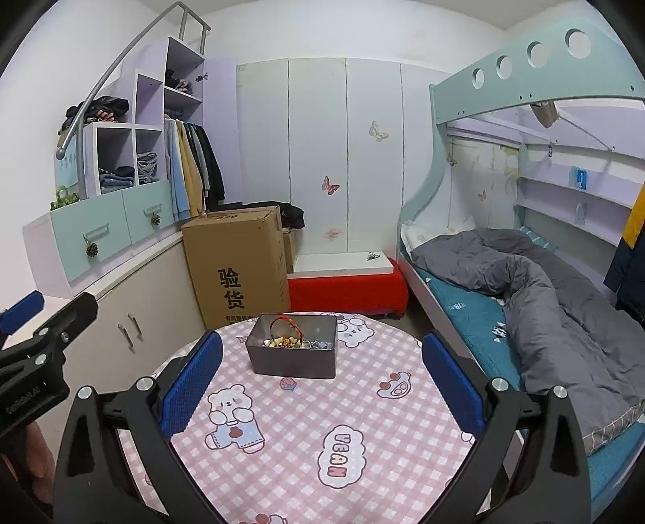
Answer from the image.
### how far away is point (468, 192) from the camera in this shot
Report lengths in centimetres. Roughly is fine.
162 cm

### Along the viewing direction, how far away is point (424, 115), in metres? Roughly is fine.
1.43 m

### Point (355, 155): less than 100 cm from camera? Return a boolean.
false

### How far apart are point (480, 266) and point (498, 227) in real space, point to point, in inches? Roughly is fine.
38 in

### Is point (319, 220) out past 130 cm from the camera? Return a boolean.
true

